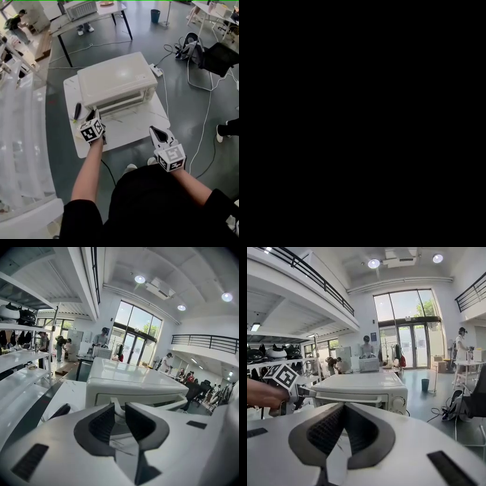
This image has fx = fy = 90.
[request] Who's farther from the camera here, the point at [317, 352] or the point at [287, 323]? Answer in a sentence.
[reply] Of the point at [317, 352] and the point at [287, 323], the more distant from the viewpoint is the point at [287, 323].
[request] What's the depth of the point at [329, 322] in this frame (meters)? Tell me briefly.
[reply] The point at [329, 322] is at a depth of 2.95 m.
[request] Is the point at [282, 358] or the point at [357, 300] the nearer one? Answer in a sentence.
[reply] In this photo, of the point at [282, 358] and the point at [357, 300], the one closer to the camera is the point at [282, 358].
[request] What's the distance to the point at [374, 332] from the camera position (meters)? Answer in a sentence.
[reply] The camera sees the point at [374, 332] at a depth of 4.57 m.
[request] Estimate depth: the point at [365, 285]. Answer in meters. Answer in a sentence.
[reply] The range from the camera to the point at [365, 285] is 3.72 m.
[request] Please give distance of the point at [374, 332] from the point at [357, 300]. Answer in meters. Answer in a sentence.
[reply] The real-world distance between the point at [374, 332] and the point at [357, 300] is approximately 2.25 m.
